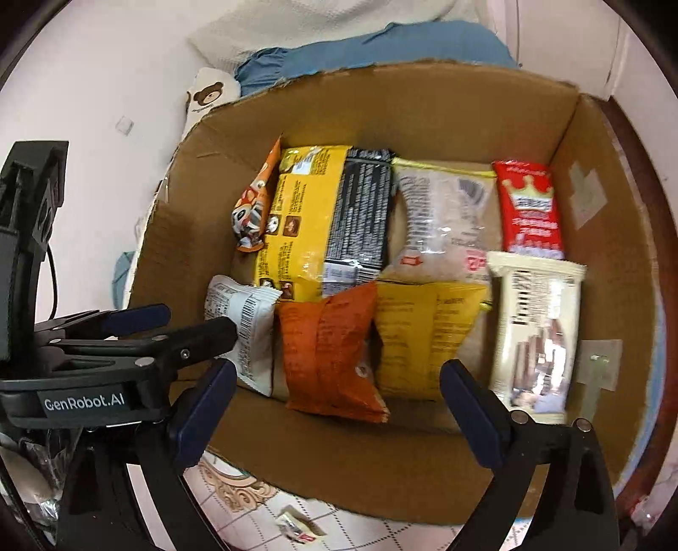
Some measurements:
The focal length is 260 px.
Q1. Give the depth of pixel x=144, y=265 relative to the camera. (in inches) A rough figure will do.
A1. 7 in

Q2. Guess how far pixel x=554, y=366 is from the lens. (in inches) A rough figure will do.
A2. 5 in

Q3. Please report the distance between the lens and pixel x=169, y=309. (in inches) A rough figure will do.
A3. 7 in

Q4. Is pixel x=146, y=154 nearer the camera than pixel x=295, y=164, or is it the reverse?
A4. pixel x=295, y=164

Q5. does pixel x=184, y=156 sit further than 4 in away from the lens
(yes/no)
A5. yes

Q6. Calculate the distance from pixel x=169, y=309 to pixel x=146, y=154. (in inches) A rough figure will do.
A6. 45 in

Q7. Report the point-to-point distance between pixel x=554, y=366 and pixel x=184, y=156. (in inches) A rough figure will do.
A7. 13 in

